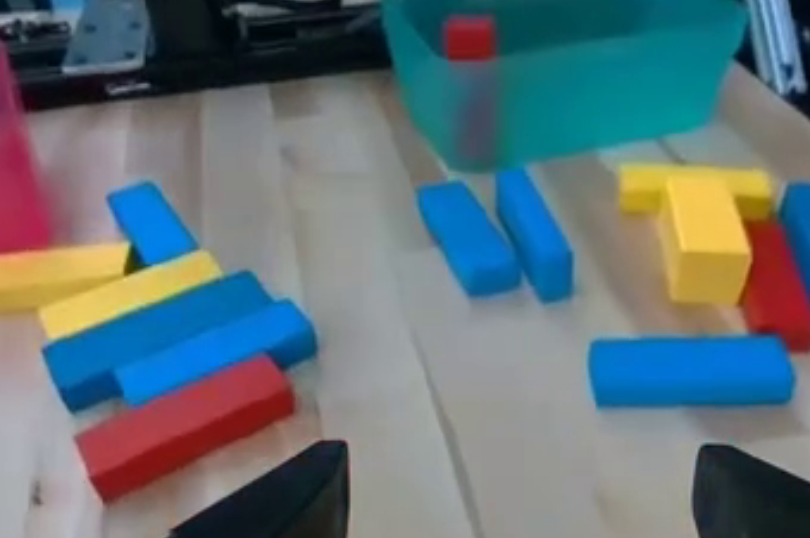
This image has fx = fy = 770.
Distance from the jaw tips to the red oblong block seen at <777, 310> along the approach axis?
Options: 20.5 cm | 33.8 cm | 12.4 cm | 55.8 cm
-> 20.5 cm
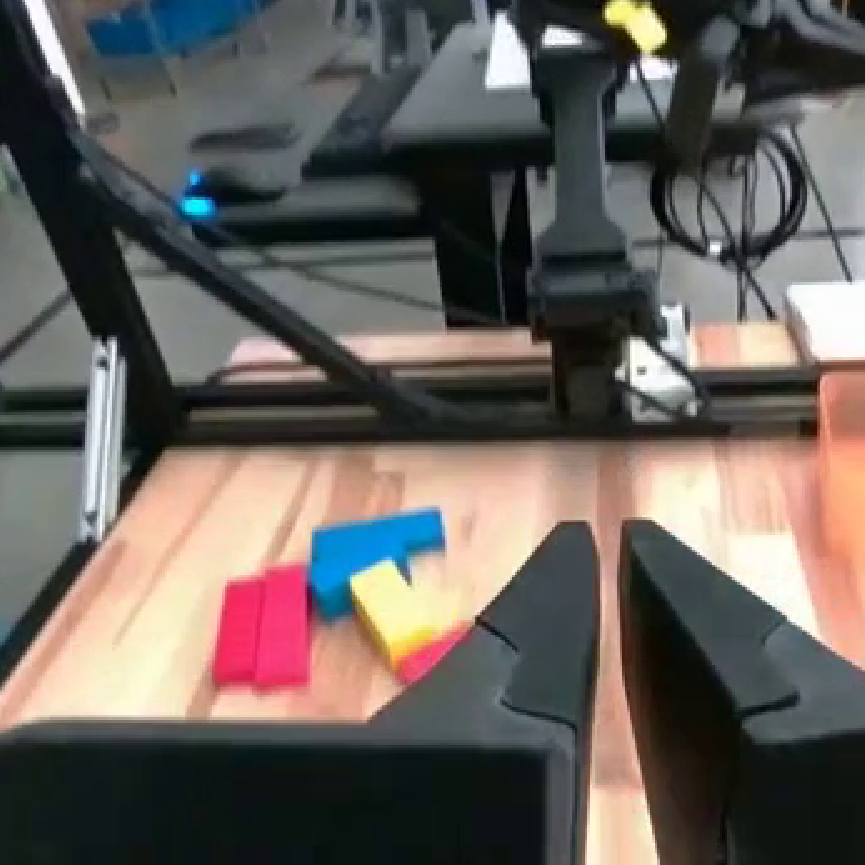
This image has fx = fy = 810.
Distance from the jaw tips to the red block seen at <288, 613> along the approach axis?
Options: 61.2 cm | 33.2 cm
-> 33.2 cm
